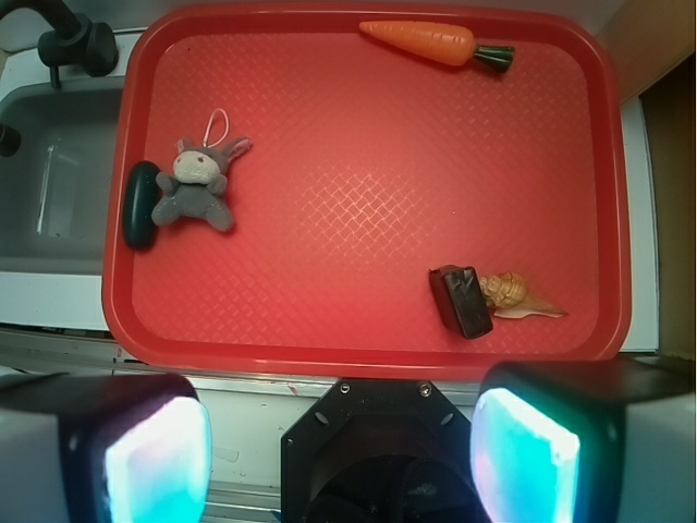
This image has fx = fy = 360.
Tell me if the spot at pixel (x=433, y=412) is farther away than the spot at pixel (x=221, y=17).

No

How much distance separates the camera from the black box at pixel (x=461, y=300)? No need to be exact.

Roughly 257 mm

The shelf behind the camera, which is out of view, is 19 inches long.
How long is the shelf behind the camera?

The shelf behind the camera is 19 inches long.

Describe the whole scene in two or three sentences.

A red tray holds a carrot, a small grey plush animal with a loop on its head, a dark oval object, a dark brown block and a spiral shell. A grey sink with a black tap is to the left of the tray. Parts of the gripper, with two brightly lit fingertips, show along the bottom edge.

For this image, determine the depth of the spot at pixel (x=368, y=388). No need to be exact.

Roughly 277 mm

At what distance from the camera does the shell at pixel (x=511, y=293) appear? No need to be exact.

Roughly 273 mm

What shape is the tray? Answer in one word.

Rectangular

